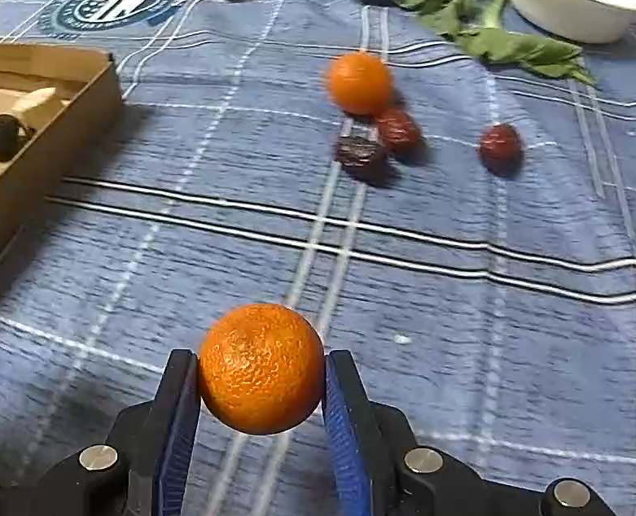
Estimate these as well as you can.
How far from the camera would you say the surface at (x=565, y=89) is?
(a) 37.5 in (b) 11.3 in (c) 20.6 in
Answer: (b) 11.3 in
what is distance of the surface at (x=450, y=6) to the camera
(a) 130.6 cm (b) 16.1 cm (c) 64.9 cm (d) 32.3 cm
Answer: (d) 32.3 cm
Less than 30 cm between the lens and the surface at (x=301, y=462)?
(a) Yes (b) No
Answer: (a) Yes
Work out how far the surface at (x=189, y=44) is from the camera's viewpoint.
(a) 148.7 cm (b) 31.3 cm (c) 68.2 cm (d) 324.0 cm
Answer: (b) 31.3 cm
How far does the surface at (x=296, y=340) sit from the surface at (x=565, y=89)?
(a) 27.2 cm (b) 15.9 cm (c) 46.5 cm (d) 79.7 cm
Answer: (a) 27.2 cm
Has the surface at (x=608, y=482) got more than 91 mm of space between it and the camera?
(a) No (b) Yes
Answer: (b) Yes
